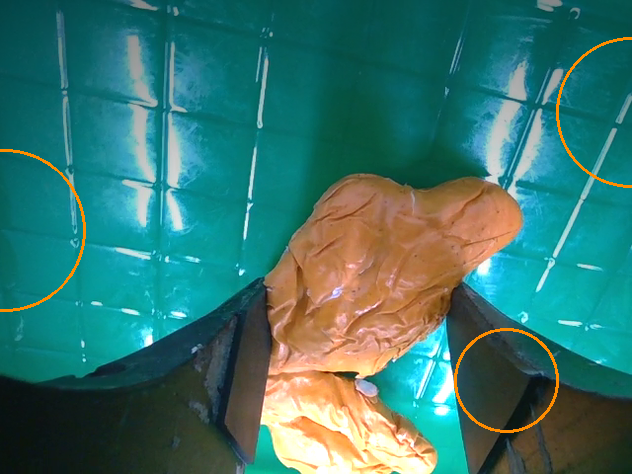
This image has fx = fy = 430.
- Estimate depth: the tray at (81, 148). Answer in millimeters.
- 137 mm.
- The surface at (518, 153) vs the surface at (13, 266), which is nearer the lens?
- It's the surface at (518, 153).
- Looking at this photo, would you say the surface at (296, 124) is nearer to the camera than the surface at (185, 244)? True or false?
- true
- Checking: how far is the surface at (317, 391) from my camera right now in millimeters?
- Looks like 144 mm.
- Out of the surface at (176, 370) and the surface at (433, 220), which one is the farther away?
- The surface at (433, 220) sits farther back.
